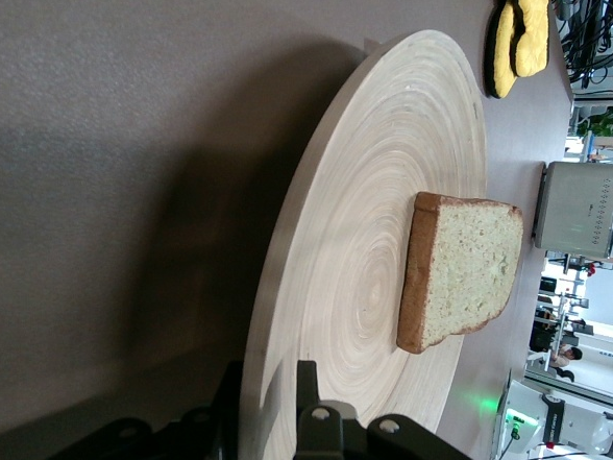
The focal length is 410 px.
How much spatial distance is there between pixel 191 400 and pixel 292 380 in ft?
0.133

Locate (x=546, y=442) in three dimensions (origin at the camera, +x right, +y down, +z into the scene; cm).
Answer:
(65.2, 57.8, 109.6)

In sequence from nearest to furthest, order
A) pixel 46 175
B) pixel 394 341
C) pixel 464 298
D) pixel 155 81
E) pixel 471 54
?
pixel 46 175
pixel 155 81
pixel 394 341
pixel 464 298
pixel 471 54

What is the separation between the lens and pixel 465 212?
0.965ft

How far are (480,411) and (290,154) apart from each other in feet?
2.797

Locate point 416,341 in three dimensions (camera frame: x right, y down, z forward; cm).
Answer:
(7.9, 8.0, 29.1)

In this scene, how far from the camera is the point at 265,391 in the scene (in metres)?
0.117

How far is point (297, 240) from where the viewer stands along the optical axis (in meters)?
0.120

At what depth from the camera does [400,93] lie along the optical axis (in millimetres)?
201

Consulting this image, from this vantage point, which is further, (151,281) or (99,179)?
(151,281)

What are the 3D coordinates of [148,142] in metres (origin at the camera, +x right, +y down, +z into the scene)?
(-0.049, -0.027, 0.125)

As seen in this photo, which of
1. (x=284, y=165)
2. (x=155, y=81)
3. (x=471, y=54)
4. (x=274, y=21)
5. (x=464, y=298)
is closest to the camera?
(x=155, y=81)

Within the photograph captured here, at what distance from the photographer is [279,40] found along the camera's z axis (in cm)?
16.7

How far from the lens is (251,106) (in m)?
0.161

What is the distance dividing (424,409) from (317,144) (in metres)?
0.290

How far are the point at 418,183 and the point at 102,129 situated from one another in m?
0.210

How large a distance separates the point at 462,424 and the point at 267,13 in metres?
0.716

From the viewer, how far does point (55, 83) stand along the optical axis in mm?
101

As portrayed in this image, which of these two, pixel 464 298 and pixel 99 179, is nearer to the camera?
pixel 99 179

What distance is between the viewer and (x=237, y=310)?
0.563 ft

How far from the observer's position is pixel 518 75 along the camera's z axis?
0.495m

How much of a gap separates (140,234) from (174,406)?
69 mm

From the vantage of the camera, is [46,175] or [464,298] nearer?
[46,175]
